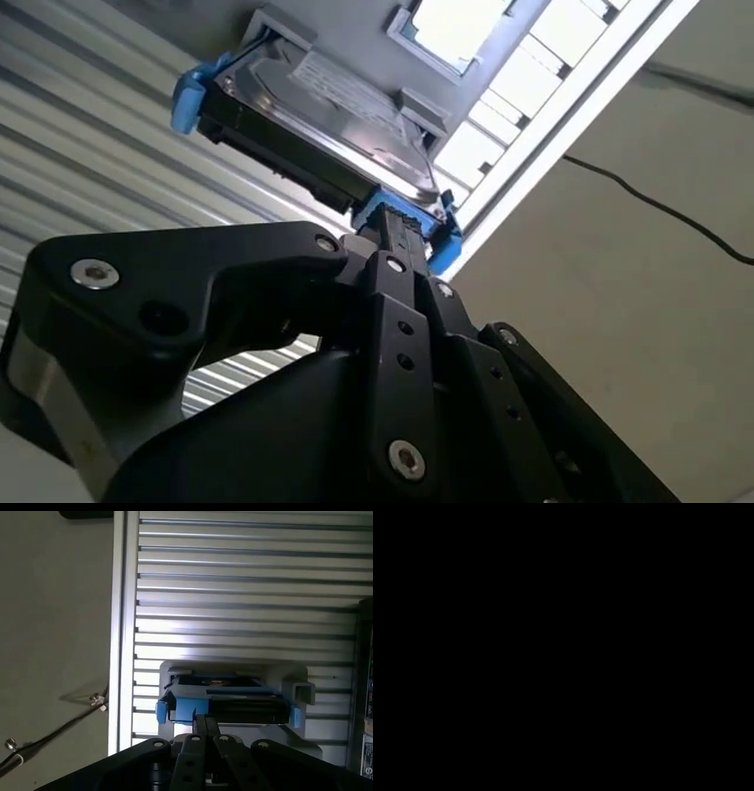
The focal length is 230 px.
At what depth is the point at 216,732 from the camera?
12.2 cm

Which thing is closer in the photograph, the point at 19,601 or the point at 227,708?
the point at 227,708

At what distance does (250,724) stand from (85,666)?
109.9 cm

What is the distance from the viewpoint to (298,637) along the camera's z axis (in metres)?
0.34

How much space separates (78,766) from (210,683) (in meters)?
1.19

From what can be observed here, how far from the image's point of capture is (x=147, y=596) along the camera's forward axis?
340 millimetres

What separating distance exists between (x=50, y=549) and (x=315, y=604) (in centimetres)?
126.5

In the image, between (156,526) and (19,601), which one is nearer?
(156,526)

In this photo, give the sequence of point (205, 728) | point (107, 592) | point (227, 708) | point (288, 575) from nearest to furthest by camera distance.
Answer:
point (205, 728), point (227, 708), point (288, 575), point (107, 592)

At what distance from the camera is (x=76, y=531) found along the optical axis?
1125 mm

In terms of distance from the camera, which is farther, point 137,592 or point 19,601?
point 19,601

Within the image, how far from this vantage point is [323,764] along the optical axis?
0.08 meters

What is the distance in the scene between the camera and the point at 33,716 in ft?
3.81

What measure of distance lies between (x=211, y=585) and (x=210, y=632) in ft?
0.23

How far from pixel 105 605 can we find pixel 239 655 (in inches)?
37.28

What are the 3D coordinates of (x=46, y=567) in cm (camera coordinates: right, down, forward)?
(-70.0, -43.2, 114.4)

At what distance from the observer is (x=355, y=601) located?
1.088ft

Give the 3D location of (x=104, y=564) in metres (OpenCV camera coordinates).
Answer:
(-0.397, -0.435, 1.119)

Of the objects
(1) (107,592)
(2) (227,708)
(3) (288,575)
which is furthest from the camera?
(1) (107,592)

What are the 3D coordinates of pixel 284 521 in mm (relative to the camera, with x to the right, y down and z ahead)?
(142, -192, 330)

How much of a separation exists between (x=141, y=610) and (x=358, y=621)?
1.044ft

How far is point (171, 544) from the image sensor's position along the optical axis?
337 millimetres

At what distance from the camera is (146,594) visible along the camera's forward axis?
34.0 cm
